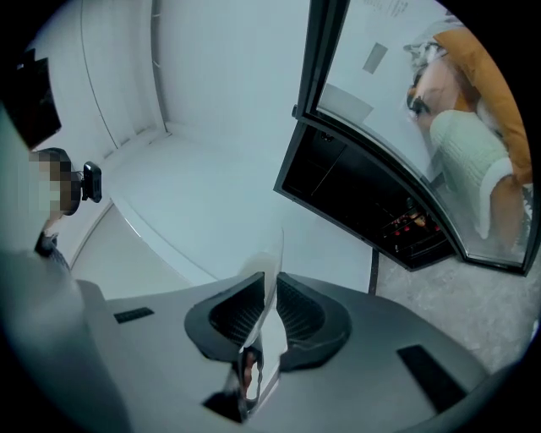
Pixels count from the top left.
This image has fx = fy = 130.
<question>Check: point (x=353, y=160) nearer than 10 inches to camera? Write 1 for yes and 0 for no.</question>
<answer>0</answer>
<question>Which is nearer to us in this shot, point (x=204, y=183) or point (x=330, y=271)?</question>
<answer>Of point (x=330, y=271) and point (x=204, y=183), the one nearer the lens is point (x=330, y=271).</answer>
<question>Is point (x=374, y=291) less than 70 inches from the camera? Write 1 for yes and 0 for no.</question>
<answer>1</answer>
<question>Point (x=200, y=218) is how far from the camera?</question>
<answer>Point (x=200, y=218) lies at roughly 29.9 inches from the camera.</answer>
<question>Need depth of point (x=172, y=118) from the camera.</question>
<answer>The picture puts point (x=172, y=118) at a depth of 40.2 inches.</answer>
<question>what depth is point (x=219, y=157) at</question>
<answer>The picture puts point (x=219, y=157) at a depth of 41.8 inches.</answer>
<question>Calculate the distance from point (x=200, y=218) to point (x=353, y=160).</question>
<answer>Measured in 3D, the distance from point (x=200, y=218) to point (x=353, y=160) is 37.8 inches.</answer>
